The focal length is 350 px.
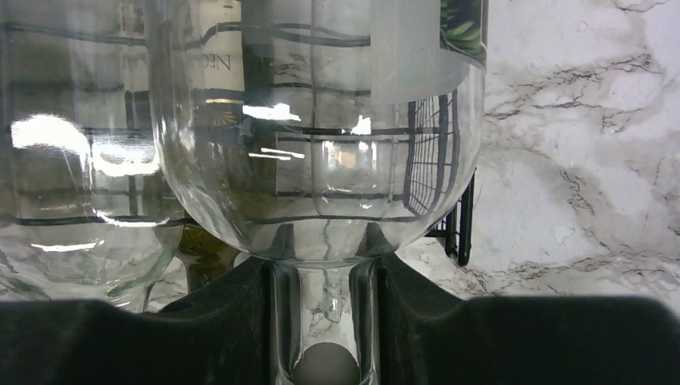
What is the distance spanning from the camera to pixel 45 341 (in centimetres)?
3.2

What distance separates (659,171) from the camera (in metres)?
0.252

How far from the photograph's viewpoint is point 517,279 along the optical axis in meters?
0.265

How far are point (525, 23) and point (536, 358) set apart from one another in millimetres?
279

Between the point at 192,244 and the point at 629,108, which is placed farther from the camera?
the point at 629,108

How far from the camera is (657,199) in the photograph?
0.834 ft

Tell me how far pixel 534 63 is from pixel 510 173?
0.263 feet

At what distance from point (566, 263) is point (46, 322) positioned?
12.05 inches

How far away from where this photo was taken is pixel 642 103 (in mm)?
248

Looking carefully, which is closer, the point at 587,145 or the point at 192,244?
the point at 192,244

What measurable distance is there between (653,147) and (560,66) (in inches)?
3.57

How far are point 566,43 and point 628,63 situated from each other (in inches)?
1.82

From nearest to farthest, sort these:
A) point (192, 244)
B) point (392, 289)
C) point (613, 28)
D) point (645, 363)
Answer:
1. point (645, 363)
2. point (392, 289)
3. point (192, 244)
4. point (613, 28)

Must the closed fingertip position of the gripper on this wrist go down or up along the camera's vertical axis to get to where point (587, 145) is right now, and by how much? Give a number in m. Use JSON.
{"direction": "up", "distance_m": 0.055}

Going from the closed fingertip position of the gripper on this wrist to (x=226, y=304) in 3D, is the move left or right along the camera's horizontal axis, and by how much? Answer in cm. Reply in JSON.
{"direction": "left", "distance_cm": 1.9}

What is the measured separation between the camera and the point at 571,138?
25.2cm

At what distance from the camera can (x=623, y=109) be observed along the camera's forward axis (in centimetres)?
24.9

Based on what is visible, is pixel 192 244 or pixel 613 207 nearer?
pixel 192 244

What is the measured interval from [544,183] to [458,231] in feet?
0.241

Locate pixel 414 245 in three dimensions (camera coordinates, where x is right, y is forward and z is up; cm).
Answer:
(5.6, 26.6, -3.9)

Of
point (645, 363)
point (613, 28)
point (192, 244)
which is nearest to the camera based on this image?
point (645, 363)

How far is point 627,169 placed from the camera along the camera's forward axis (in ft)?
0.829

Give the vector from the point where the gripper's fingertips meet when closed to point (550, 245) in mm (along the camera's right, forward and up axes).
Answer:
(163, 112, -20)

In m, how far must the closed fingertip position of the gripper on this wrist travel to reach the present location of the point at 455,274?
0.156

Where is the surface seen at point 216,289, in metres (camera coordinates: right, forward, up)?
(-0.031, 0.087, -0.024)

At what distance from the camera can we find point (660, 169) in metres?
0.252

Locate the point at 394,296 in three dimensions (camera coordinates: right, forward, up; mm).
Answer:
(12, 81, -24)
